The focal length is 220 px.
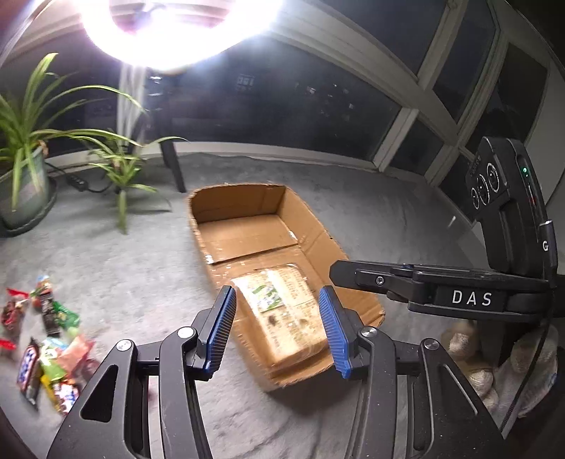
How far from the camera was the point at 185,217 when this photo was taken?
323 millimetres

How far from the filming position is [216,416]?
152 mm

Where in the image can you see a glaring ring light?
[180,28]

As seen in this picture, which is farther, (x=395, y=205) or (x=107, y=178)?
(x=395, y=205)

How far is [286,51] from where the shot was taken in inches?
14.59

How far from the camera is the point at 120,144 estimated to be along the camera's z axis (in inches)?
9.12

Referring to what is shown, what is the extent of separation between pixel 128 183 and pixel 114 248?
98 millimetres

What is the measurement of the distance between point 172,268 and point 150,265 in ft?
0.100

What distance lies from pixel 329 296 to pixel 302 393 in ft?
0.571

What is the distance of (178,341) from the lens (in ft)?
0.230

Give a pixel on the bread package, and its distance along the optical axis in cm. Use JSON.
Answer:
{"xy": [283, 314], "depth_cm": 22.0}

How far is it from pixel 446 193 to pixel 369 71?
1.166 metres

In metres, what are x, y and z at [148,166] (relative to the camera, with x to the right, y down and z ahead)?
(-0.271, -0.141, 0.380)

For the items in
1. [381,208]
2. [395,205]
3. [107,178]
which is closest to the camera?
[107,178]

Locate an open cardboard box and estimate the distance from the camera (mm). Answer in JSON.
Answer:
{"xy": [247, 207], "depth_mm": 351}

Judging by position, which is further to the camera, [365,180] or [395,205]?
[365,180]

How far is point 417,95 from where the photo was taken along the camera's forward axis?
0.553 meters

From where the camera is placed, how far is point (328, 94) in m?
0.514

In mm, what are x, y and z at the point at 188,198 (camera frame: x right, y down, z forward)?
(-117, -47, 265)

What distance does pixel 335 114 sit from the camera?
580 mm
